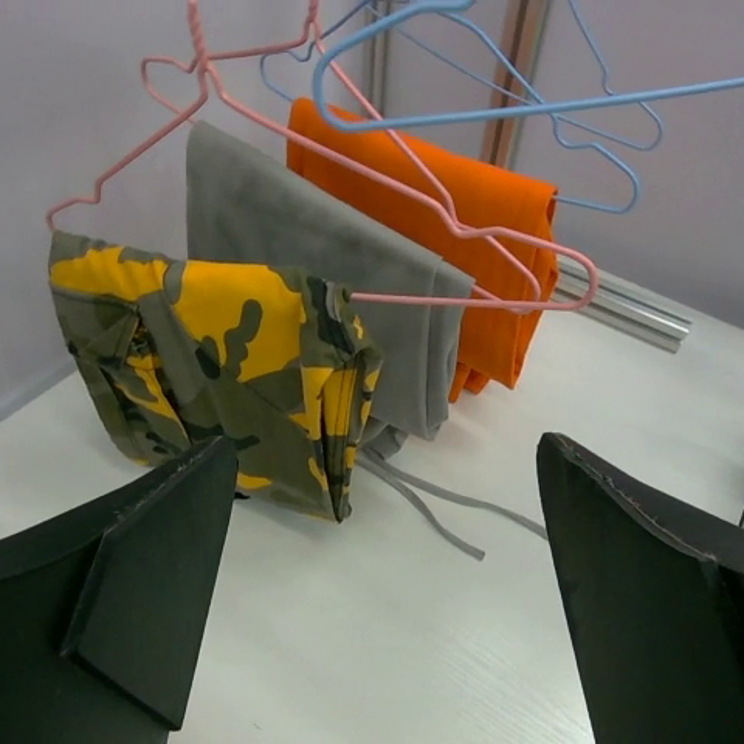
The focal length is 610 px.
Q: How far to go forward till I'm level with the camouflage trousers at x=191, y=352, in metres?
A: ~0.208m
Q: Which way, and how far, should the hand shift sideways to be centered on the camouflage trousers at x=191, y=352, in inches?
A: Left: 5.5in
